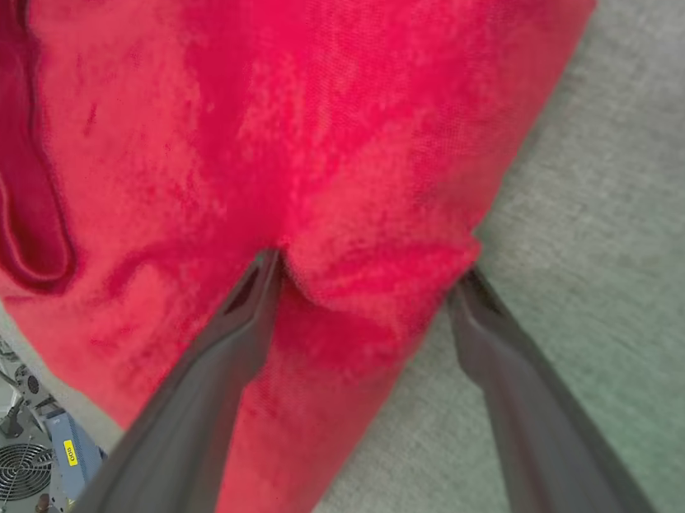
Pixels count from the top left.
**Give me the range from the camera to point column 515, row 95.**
0.081 m

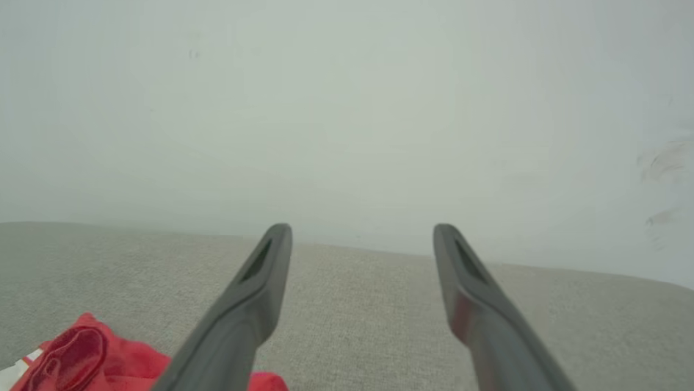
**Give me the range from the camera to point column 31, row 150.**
0.773 m

